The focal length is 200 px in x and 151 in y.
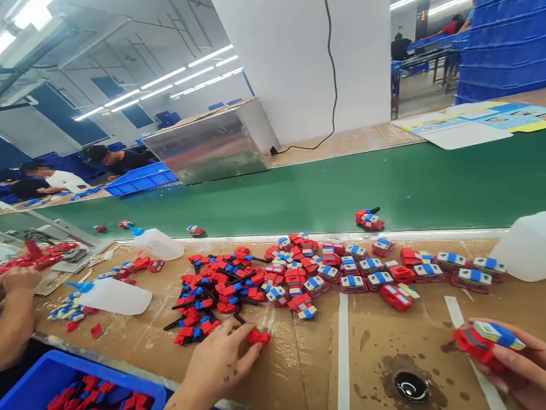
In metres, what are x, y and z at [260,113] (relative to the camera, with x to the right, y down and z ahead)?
(-0.067, -0.657, 1.101)

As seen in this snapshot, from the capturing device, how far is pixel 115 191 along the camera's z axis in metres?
1.582

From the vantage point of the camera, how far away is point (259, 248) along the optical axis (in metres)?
0.602

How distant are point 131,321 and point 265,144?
104.9 cm

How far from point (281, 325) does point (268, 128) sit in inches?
45.66

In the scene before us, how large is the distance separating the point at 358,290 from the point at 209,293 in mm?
332

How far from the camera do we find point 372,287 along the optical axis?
0.387 m

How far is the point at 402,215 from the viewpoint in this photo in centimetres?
134.6

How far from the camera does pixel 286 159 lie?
117.7 centimetres

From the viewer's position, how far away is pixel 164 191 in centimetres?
144.3

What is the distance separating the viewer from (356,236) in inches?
20.58

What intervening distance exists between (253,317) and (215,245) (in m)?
0.316

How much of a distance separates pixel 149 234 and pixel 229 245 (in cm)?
24.6

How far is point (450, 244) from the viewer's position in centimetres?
43.2

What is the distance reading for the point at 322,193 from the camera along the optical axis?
152.3cm

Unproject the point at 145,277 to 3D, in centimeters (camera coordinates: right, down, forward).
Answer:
(-42.1, 31.4, 66.5)

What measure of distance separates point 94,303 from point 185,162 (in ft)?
6.047

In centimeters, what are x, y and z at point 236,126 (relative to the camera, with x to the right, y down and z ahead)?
(-16.6, -47.5, 92.5)
